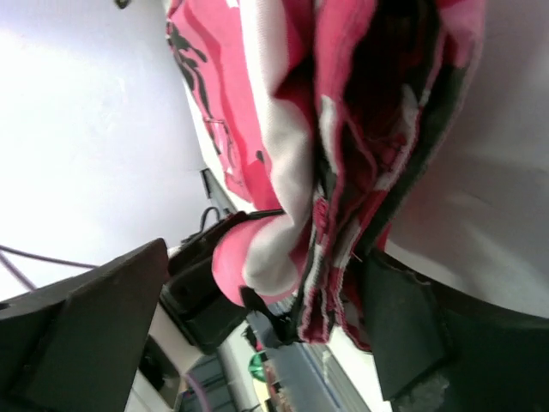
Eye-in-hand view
<question>What's the distance from the claw tips to the cloth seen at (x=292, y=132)? In centimetres, please.</question>
<answer>6.8 cm.</answer>
